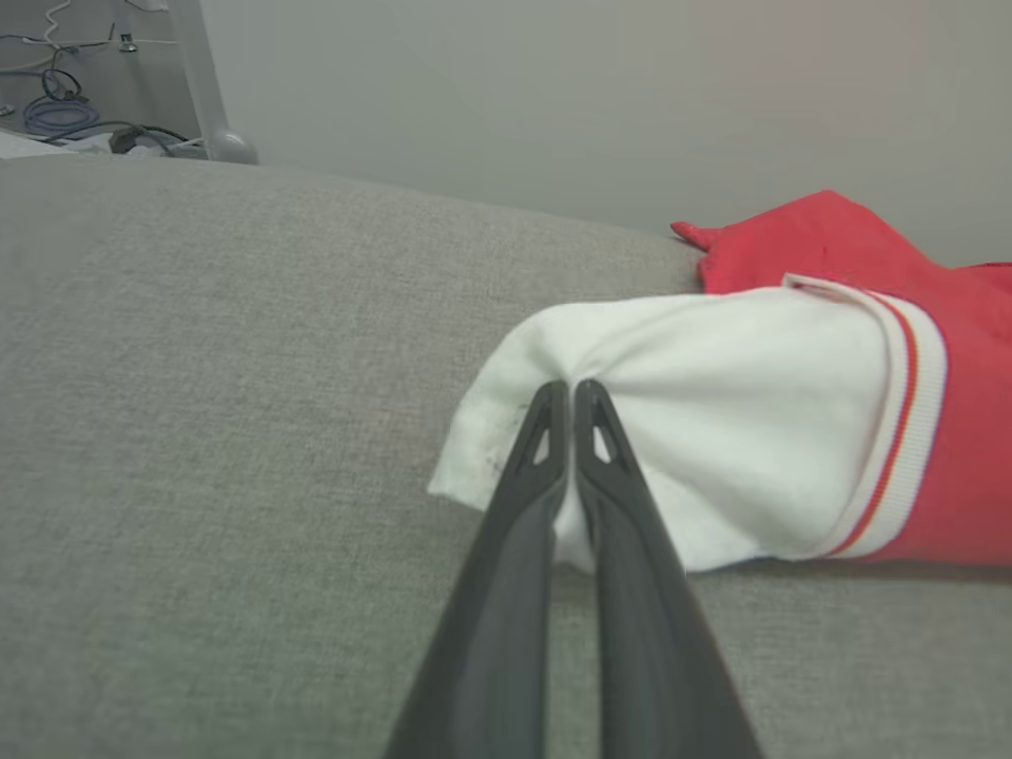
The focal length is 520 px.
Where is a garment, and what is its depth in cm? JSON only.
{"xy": [853, 433], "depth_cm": 12.0}
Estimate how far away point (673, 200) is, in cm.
50.4
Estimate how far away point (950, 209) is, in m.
0.492
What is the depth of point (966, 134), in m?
0.439
